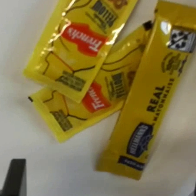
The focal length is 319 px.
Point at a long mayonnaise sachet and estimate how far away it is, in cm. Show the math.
Location: (155, 95)
Endpoints: (121, 176), (186, 5)
Apparent size = √((186 - 121)² + (176 - 5)²) = 183 px
Physical size ≈ 10.7 cm
Depth = focal length · physical size / apparent size = 319 · 10.7 / 183 = 18.7 cm
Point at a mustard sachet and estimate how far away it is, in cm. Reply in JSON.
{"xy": [89, 34], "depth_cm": 17.3}
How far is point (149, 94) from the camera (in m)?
0.19
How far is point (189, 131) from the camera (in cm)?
20.2
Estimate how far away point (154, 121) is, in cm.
19.3
